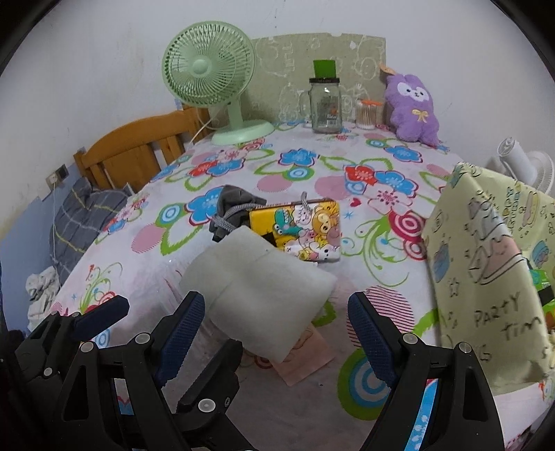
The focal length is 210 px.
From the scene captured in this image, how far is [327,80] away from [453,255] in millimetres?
436

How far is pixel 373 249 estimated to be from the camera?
19.4 centimetres

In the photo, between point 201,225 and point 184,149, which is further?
point 184,149

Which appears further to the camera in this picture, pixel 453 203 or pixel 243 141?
pixel 243 141

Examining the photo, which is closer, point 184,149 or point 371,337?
point 371,337

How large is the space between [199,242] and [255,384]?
0.165 meters

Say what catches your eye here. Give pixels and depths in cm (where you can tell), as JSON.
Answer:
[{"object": "green desk fan", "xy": [212, 69], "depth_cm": 31.8}, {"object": "purple plush", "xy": [413, 108], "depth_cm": 35.9}, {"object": "yellow cartoon pouch", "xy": [305, 229], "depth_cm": 17.3}, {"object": "pink card", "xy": [305, 364], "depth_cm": 12.8}, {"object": "pale yellow fabric box", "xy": [486, 264]}, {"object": "glass mug jar", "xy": [326, 108]}]

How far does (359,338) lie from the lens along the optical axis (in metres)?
0.094

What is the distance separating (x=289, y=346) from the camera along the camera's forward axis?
114 millimetres

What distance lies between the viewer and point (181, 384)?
0.400 ft

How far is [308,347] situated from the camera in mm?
137

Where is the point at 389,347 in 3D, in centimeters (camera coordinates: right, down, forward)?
(4.4, 4.2, 6.7)

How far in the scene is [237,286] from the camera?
12.9 centimetres

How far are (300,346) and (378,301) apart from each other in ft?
0.237

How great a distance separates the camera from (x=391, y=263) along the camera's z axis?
0.587ft

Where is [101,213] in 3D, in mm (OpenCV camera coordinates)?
(-729, -100, 673)

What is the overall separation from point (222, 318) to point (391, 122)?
21.96 inches

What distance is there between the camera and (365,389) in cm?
10.7
